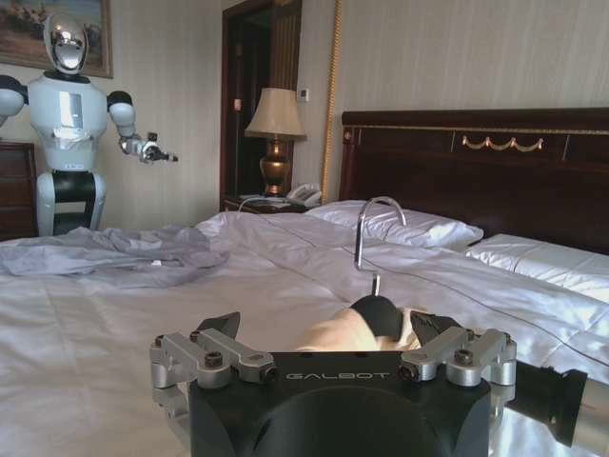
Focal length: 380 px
Looking at this photo, is the surface at (61,171) or the surface at (176,137) farther from where the picture was taken? The surface at (176,137).
How far would I have to move to get from the surface at (485,221) to the surface at (61,171) in a straight line? 1.9 metres.
does the surface at (472,129) sit further than 0.8 metres away from the lens
True or false? True.
